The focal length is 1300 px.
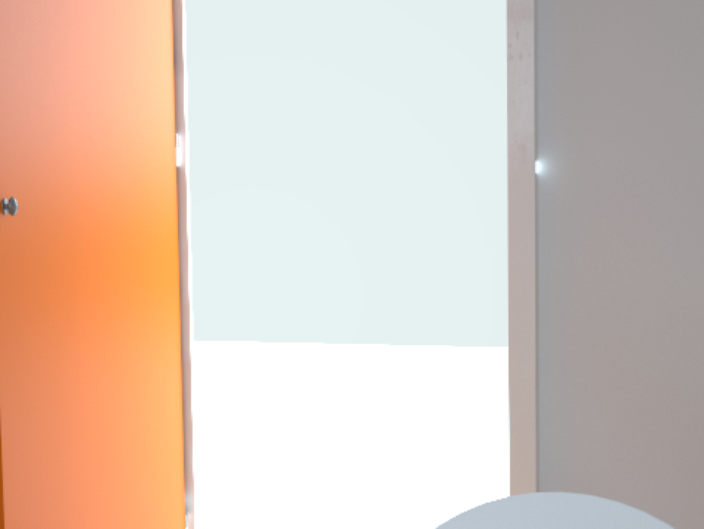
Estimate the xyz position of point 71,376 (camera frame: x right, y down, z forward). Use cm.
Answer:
(-64, 26, 294)

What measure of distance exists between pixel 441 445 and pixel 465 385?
3013 mm

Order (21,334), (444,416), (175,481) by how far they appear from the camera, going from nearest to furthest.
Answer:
(21,334)
(175,481)
(444,416)

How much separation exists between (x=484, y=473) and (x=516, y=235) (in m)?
6.75

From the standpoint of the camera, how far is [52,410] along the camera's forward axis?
287 centimetres

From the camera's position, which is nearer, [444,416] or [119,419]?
[119,419]

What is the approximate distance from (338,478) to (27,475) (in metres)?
7.02

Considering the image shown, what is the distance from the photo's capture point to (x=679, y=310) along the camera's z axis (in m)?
3.26

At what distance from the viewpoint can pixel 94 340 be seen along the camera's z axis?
3.05 meters

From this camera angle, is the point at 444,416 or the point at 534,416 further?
the point at 444,416

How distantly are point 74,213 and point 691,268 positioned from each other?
1478 mm

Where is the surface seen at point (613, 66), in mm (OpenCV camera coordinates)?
(624, -477, 3246)

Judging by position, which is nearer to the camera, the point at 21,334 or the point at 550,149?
the point at 21,334

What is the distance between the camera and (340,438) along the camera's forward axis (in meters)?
11.1

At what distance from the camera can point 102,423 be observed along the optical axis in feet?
10.1

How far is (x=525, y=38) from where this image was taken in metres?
3.26

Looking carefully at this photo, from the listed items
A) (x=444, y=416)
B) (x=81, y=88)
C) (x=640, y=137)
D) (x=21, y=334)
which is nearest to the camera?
(x=21, y=334)

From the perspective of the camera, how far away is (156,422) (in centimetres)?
336

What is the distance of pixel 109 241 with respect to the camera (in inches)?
123

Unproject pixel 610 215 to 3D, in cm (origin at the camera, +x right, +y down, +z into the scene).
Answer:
(62, -12, 327)

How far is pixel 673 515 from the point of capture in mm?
3293

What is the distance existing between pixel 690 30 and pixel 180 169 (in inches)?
52.0

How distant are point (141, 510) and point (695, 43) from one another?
1769mm
